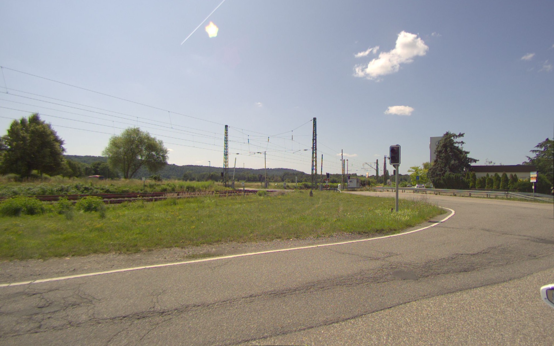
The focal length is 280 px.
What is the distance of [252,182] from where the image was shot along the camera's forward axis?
2848 inches

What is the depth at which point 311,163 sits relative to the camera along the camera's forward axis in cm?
4411

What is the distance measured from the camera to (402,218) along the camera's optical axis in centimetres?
1015

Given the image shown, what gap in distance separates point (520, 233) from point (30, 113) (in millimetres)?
46303

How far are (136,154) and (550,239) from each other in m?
73.7

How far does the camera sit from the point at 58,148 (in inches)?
1420

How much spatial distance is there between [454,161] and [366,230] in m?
45.9

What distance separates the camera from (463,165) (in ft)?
162

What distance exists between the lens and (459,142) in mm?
48296

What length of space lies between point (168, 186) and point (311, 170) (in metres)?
21.2

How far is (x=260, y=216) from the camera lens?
35.5 ft

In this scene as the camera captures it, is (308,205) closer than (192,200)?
Yes

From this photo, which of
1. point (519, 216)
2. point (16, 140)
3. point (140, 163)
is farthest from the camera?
point (140, 163)

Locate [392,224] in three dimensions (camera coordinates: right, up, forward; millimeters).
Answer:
(3740, -1560, 9384)

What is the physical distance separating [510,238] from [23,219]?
1594cm

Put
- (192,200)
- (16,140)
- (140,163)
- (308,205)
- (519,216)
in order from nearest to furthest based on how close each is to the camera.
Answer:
(519,216) → (308,205) → (192,200) → (16,140) → (140,163)

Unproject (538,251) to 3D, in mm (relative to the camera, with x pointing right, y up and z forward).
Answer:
(5629, -1588, 6159)

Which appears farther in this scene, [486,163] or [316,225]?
[486,163]

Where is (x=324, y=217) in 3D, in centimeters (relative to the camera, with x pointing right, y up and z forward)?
(170, -153, 1061)

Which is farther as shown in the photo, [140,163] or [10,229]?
[140,163]

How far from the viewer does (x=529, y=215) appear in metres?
11.4

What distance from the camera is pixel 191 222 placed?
954 centimetres

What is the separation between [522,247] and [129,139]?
6508 cm
